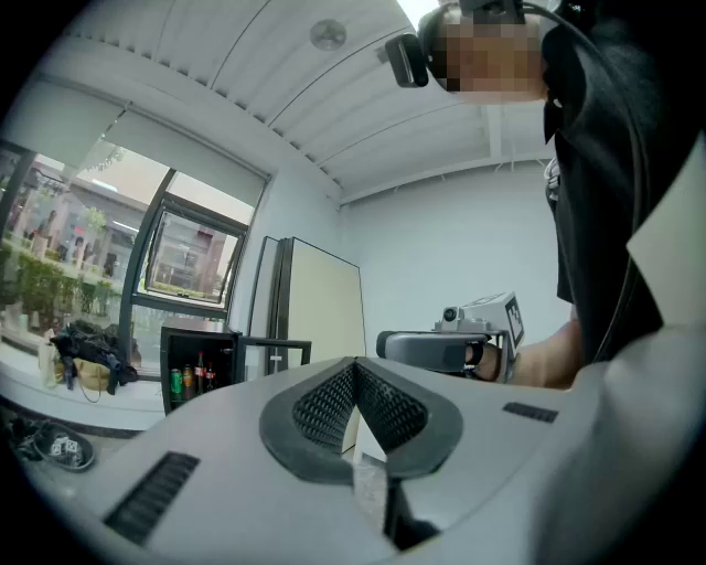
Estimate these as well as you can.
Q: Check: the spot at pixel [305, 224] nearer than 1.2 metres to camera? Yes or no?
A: No.
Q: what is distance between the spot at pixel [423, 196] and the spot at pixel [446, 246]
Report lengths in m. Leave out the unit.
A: 0.65
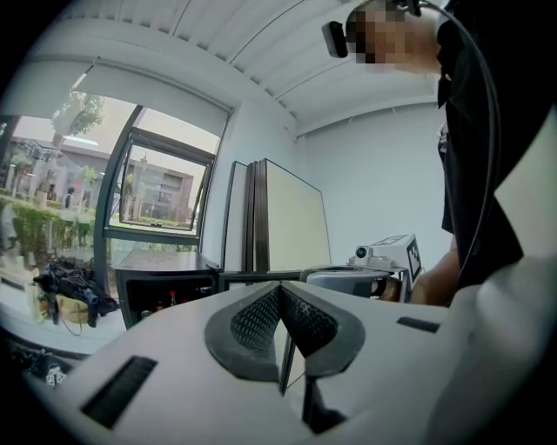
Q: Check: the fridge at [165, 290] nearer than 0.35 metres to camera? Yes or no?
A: No.
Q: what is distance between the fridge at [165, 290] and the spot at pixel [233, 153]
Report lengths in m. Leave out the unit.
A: 1.15
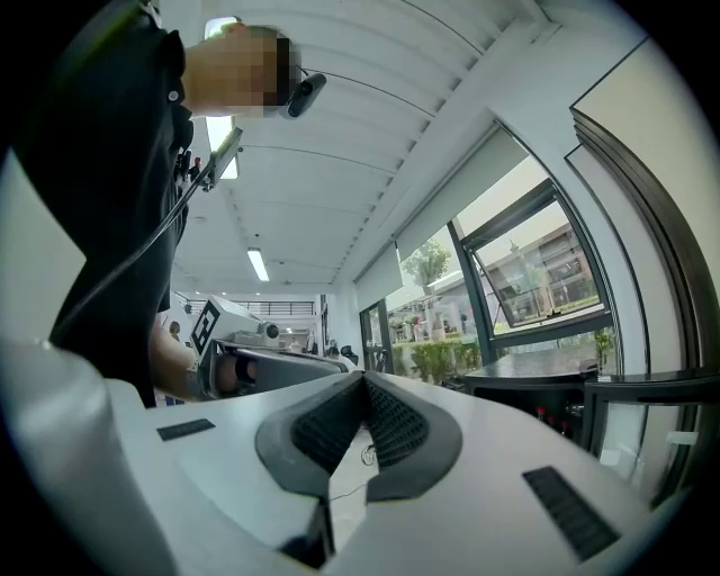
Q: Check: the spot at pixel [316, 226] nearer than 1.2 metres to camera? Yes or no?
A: No.
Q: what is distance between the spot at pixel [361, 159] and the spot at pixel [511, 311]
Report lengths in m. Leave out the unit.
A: 1.91
